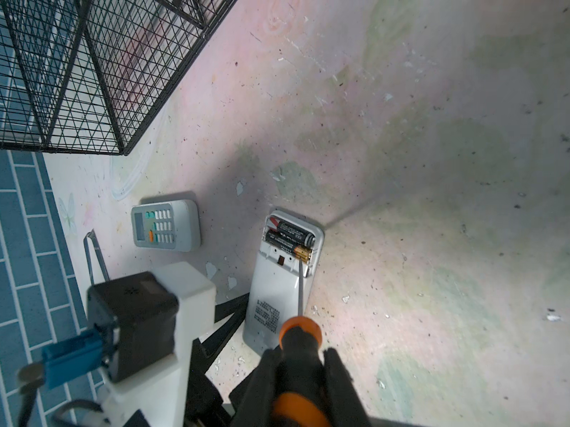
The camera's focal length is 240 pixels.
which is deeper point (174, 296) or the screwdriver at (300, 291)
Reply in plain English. It would be the screwdriver at (300, 291).
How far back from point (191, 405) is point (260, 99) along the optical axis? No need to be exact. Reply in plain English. Roughly 8 centimeters.
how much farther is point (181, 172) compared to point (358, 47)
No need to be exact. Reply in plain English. Point (181, 172) is farther by 13 centimeters.
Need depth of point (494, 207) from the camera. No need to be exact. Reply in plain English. Approximately 13 centimeters.
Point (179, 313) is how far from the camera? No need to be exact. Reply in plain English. That's 11 centimeters.
